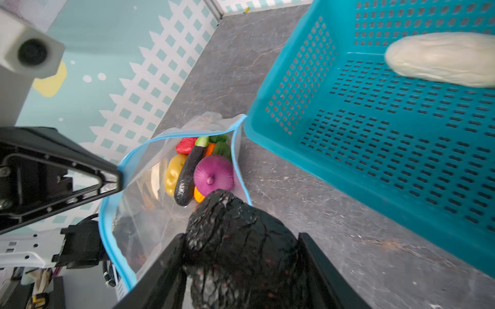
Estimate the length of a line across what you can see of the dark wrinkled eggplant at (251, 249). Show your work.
True size ≈ 5.1 cm
Opposite edges: (185, 249), (297, 249)
Size in pixels = 297 - 185 = 112 px
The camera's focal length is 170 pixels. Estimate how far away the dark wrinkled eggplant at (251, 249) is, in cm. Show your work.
Distance from the camera = focal length · true size / size in pixels = 170 · 5.1 / 112 = 7.7 cm
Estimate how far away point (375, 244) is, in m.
0.213
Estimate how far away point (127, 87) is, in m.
0.610
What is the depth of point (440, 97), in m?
0.225
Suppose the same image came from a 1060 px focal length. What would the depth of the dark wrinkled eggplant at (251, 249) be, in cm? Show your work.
Distance from the camera = focal length · true size / size in pixels = 1060 · 5.1 / 112 = 48.3 cm
